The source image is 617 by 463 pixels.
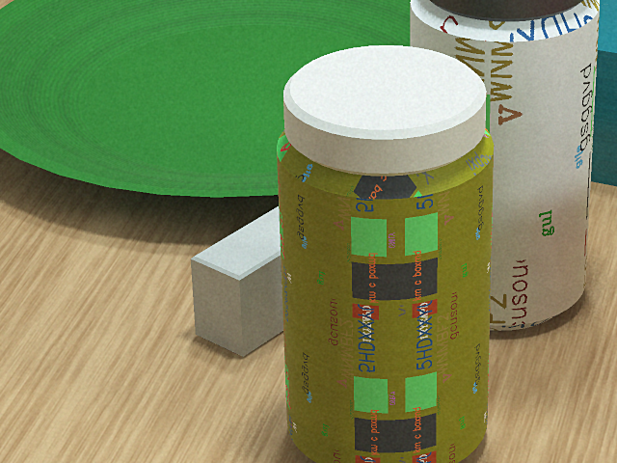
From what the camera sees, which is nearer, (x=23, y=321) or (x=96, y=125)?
(x=23, y=321)

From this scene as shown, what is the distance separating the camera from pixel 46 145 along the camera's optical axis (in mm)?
814

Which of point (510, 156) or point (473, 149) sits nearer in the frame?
point (473, 149)

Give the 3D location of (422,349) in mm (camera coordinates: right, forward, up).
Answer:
(34, 610, -36)

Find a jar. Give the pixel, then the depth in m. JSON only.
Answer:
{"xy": [386, 256], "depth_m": 0.592}

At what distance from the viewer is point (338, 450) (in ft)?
2.076

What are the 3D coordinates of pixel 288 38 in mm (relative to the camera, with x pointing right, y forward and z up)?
(-9, 920, 88)

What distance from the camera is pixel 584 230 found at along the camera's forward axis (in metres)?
0.709

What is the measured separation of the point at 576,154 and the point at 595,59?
0.033 metres

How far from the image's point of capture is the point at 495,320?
0.707 meters

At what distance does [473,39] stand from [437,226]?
0.293ft

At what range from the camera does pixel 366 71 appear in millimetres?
609

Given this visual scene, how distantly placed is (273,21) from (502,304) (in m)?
0.274

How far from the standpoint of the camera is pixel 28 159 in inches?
30.95

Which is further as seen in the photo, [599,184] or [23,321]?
[599,184]

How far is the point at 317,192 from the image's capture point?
0.589 metres

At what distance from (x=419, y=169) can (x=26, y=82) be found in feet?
1.080

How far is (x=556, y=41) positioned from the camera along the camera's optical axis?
656mm
